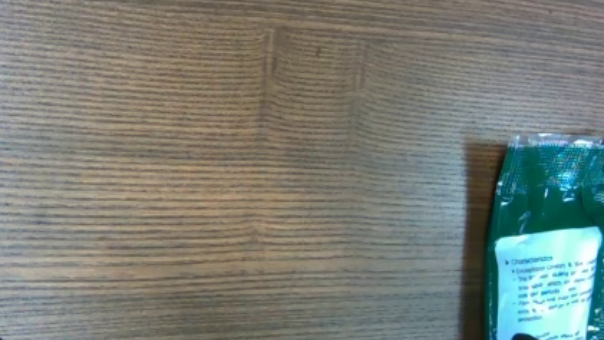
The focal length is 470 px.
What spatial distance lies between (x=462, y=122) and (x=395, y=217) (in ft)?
0.161

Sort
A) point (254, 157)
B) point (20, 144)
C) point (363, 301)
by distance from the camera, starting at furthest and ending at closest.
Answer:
1. point (363, 301)
2. point (254, 157)
3. point (20, 144)

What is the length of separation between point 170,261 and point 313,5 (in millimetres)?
109

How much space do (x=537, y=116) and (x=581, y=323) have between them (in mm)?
97

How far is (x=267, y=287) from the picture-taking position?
183 millimetres

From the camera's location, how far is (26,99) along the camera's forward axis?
0.483ft

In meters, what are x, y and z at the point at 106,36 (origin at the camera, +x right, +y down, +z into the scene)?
(-0.066, -0.045, 0.154)

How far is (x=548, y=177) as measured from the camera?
21.5 cm

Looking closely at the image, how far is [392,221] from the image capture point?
198 millimetres

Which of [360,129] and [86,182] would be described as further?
[360,129]

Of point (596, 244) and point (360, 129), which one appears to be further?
point (596, 244)

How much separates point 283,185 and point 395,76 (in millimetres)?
62

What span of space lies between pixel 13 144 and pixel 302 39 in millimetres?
108

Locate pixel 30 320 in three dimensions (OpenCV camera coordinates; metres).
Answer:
(-0.096, 0.053, 0.154)

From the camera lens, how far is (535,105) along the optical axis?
216 millimetres

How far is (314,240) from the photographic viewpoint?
187mm

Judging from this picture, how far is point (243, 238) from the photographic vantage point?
177 mm

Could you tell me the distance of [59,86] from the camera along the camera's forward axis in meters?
0.150

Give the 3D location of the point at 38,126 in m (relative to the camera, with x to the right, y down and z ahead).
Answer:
(-0.088, -0.015, 0.149)

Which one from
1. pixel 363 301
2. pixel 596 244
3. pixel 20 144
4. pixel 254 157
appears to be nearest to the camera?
pixel 20 144

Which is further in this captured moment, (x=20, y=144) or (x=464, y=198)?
(x=464, y=198)

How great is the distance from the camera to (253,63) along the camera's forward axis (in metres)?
0.172

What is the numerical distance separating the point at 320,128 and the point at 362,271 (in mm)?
63
